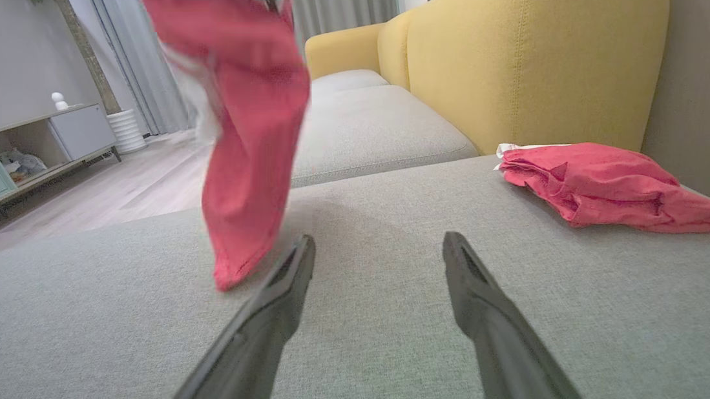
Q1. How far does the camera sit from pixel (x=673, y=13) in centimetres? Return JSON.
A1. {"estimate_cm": 51}

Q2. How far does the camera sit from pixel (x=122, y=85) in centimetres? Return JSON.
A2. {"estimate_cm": 345}

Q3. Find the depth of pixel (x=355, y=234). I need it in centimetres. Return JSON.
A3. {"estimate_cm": 32}

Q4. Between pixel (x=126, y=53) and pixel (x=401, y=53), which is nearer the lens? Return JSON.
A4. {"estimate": "pixel (x=401, y=53)"}

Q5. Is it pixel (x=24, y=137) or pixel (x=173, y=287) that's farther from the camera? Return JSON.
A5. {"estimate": "pixel (x=24, y=137)"}

